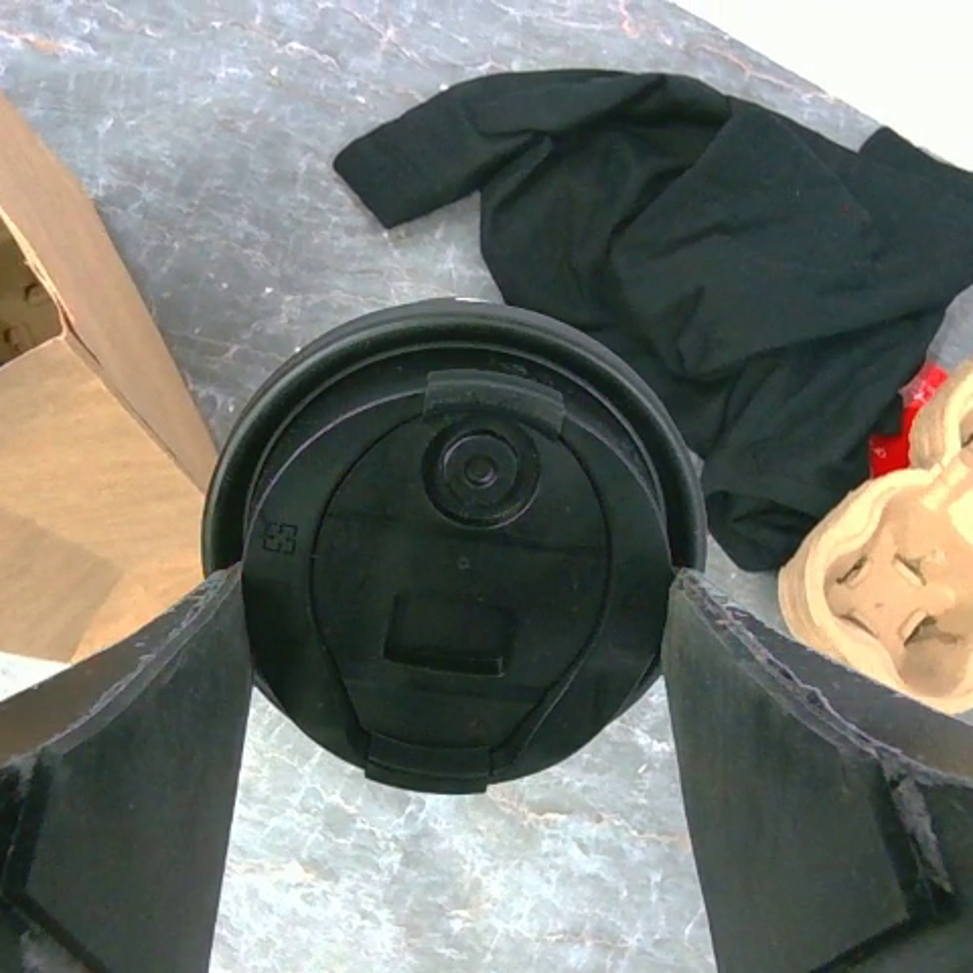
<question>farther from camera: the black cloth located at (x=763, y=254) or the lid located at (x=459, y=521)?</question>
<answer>That would be the black cloth.</answer>
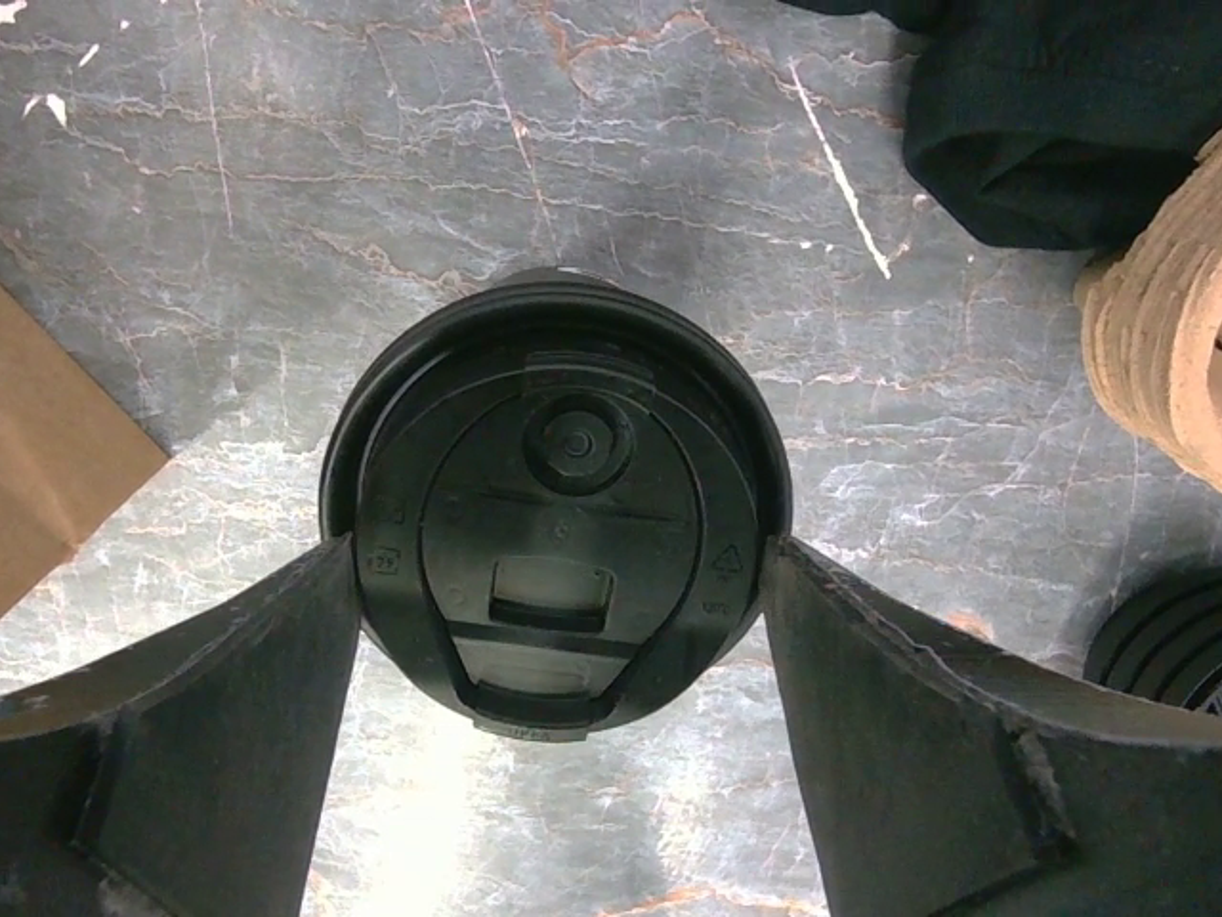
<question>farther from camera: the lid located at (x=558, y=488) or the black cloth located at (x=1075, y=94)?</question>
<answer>That would be the black cloth.</answer>
